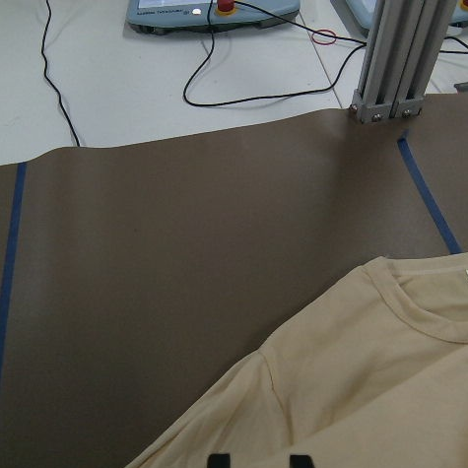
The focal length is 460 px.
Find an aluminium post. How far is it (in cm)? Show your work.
Location: (393, 59)
Edges: (364, 50), (433, 67)
Size in pixels = sqrt((433 - 364)^2 + (67 - 50)^2) = 71 px
Actual size ≈ 6.9 cm
Depth = focal length * actual size / size in pixels = 460 * 6.9 / 71 = 44.7 cm
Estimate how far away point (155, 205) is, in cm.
45.1
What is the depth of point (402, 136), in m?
0.471
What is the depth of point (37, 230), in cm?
44.4
